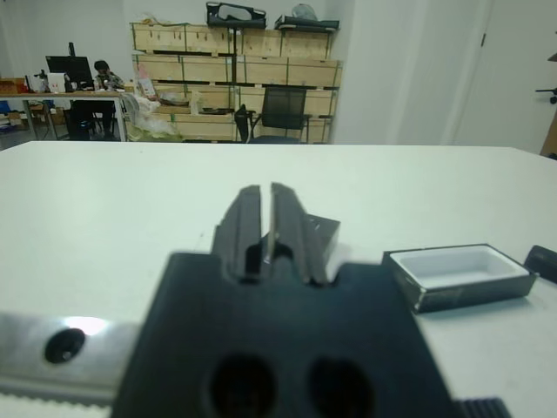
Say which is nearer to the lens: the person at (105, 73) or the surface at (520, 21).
surface at (520, 21)

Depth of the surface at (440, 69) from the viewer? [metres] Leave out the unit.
2.15

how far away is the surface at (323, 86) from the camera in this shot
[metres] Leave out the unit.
2.51

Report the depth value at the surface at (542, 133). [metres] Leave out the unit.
1.53

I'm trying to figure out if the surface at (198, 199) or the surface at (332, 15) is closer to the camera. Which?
surface at (198, 199)

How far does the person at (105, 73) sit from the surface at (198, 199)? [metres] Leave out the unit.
3.56

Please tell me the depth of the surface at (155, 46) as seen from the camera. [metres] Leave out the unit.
2.53

